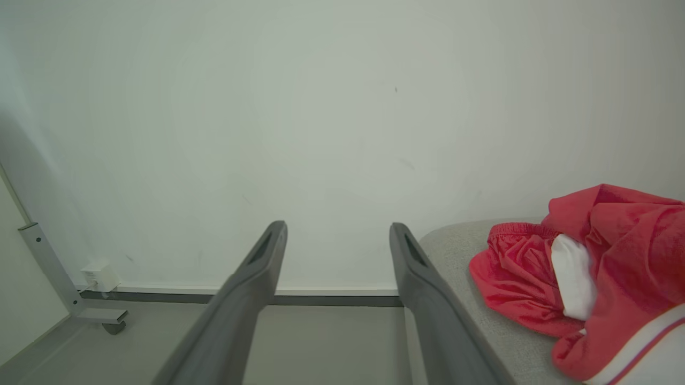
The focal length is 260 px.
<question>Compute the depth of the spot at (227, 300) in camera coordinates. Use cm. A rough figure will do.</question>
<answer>7 cm</answer>
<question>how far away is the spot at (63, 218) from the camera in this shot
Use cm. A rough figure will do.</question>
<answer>84 cm</answer>
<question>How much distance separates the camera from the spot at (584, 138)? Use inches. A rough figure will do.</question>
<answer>21 in</answer>
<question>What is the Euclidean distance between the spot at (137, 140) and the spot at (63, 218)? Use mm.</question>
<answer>469 mm</answer>
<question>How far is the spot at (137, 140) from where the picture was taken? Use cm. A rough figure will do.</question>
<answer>68 cm</answer>
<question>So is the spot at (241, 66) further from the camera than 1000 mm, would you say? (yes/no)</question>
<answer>no</answer>
